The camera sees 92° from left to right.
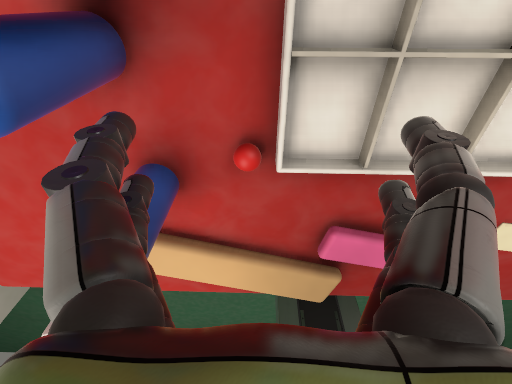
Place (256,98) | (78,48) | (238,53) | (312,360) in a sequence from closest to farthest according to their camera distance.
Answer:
(312,360) → (78,48) → (238,53) → (256,98)

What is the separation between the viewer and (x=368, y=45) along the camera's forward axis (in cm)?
20.3

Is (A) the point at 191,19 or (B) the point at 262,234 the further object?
(B) the point at 262,234

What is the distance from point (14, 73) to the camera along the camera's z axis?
0.385ft

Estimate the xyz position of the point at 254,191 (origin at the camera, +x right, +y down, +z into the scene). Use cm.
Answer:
(-0.2, -0.1, 30.5)

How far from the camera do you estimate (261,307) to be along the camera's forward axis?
2.01 meters

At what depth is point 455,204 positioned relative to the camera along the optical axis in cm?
6.2

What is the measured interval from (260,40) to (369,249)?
0.914 ft

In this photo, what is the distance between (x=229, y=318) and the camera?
2.15 m

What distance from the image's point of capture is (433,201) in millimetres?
67

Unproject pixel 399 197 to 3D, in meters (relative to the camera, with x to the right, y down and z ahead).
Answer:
(0.074, 0.003, 0.126)

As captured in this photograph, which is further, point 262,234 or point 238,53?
point 262,234

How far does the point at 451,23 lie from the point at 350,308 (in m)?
0.84

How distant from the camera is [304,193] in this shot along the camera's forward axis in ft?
1.00

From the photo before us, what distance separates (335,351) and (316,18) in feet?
0.75

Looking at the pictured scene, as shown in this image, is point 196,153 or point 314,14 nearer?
point 314,14

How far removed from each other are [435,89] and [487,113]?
0.05m

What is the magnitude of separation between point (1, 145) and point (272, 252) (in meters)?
0.36

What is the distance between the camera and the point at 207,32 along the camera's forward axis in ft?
0.67

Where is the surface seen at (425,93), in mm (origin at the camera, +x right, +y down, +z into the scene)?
(155, -90, 225)

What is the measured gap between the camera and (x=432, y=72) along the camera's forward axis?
214mm

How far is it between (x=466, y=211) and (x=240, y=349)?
62 mm

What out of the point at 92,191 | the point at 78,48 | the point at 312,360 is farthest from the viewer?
the point at 78,48
